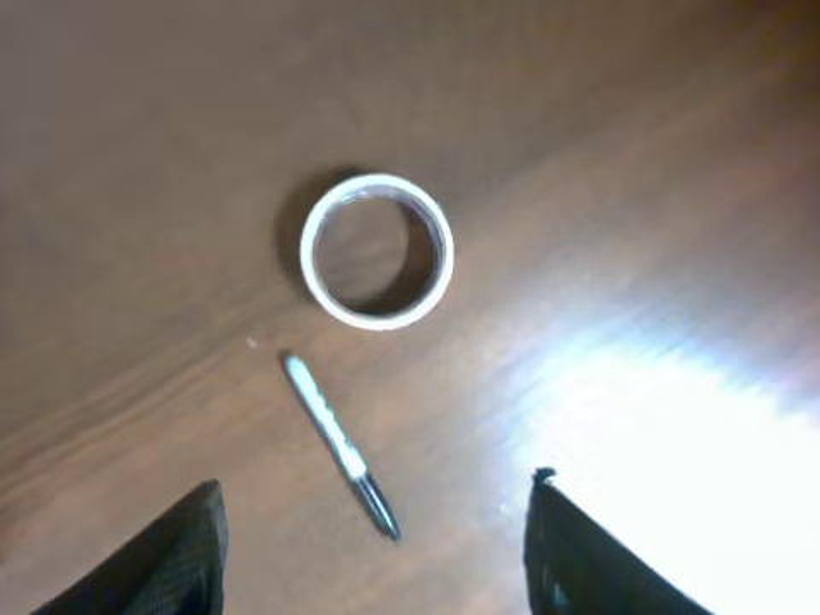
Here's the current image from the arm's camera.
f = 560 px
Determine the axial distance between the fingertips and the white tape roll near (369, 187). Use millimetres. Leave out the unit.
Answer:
264
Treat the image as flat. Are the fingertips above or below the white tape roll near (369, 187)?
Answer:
below
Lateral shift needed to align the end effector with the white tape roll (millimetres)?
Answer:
7 to the left
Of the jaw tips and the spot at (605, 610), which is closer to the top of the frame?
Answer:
the jaw tips
